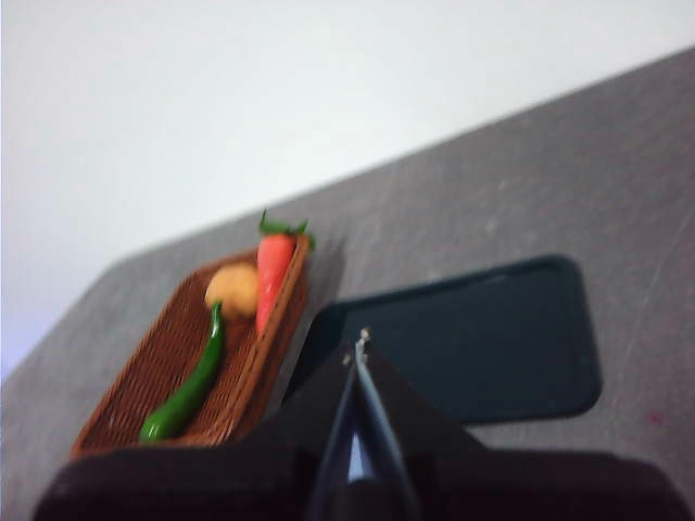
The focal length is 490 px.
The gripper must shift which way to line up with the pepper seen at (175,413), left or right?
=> Left.
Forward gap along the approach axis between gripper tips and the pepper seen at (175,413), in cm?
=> Approx. 28.4 centimetres.
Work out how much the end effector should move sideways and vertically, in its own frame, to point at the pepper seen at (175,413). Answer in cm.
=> Left 17.4 centimetres and down 23.8 centimetres.
